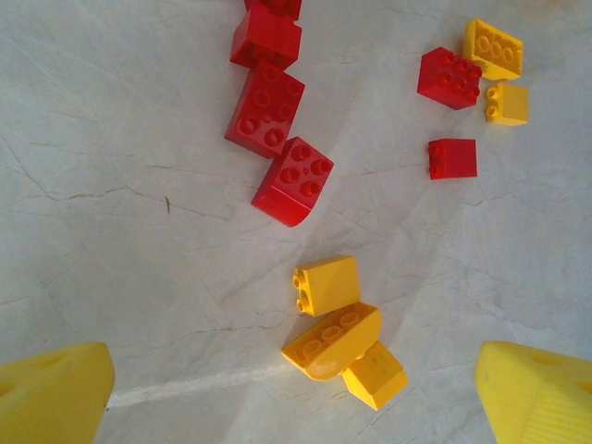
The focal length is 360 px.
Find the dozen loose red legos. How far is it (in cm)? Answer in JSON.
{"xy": [266, 111], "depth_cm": 21.2}
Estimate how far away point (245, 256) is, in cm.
22.7
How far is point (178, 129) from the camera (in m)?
0.208
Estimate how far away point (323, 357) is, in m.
0.217
